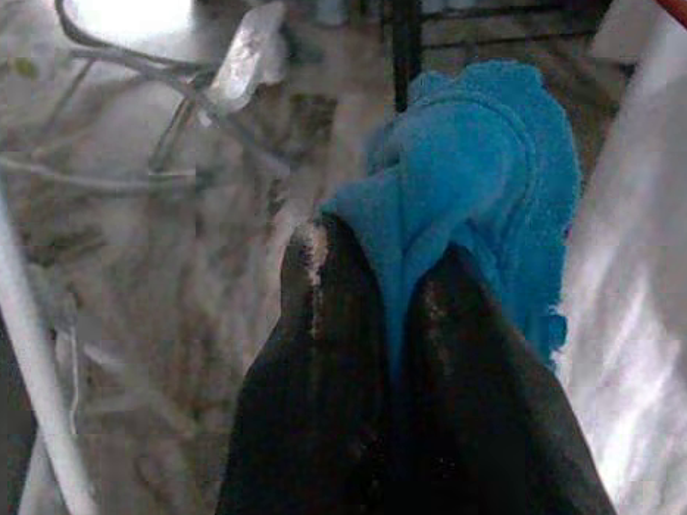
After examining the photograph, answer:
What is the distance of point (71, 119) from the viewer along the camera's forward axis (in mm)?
1178

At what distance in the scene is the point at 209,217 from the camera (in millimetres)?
998

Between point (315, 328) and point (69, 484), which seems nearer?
point (315, 328)

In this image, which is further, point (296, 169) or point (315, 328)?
point (296, 169)

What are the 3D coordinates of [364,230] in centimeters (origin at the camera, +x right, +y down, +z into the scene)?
(0.3, -0.4, 8.0)

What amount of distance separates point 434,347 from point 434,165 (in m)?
0.028

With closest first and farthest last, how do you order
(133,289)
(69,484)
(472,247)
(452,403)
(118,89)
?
(452,403)
(472,247)
(69,484)
(133,289)
(118,89)

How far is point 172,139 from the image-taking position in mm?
1130

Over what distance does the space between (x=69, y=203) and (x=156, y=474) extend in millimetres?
519

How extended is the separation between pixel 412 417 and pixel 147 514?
0.736m

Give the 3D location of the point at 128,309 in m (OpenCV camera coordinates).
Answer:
(-0.316, 0.077, 0.886)

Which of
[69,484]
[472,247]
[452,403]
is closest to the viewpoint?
[452,403]

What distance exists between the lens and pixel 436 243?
77 mm

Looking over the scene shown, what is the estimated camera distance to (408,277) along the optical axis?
0.247 ft

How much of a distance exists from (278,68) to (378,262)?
101.0cm

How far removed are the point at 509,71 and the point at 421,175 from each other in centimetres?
2.8

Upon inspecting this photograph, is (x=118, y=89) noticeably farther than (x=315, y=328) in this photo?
Yes

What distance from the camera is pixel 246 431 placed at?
6.2cm

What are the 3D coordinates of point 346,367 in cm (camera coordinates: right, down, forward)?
(0.0, 1.1, 6.2)

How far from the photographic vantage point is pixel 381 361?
0.214ft

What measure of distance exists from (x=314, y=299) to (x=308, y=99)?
1.180m

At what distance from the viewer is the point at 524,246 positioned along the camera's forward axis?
9.9 cm

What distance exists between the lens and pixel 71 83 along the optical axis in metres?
1.257
